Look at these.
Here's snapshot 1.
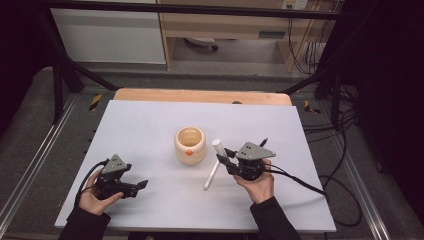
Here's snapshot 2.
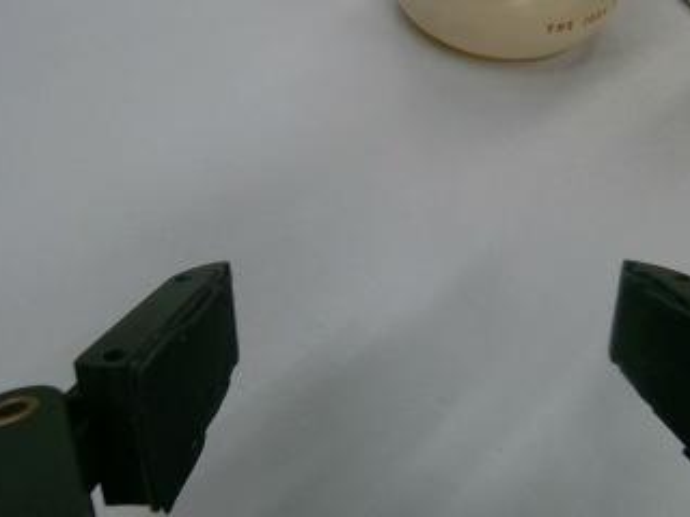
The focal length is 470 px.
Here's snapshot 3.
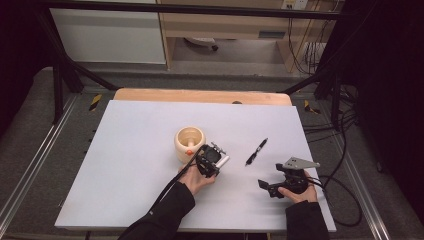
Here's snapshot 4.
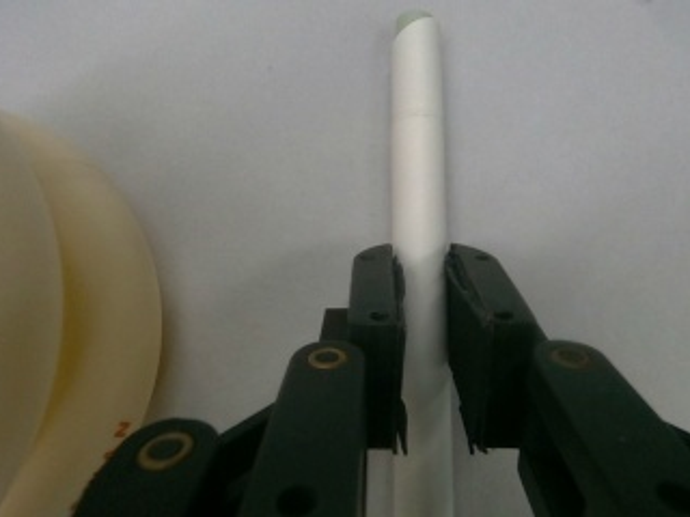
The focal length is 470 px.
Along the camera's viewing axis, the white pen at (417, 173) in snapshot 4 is 0.096 metres out.
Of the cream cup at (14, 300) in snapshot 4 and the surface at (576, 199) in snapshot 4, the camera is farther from the surface at (576, 199) in snapshot 4.
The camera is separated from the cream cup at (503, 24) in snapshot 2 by 0.181 metres.
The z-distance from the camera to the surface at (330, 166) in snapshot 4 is 0.120 metres.
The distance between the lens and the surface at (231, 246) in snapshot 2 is 0.158 metres.
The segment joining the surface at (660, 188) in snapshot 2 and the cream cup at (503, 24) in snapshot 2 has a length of 0.087 metres.
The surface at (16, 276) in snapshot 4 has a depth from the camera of 0.064 metres.
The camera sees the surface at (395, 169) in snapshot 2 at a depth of 0.173 metres.
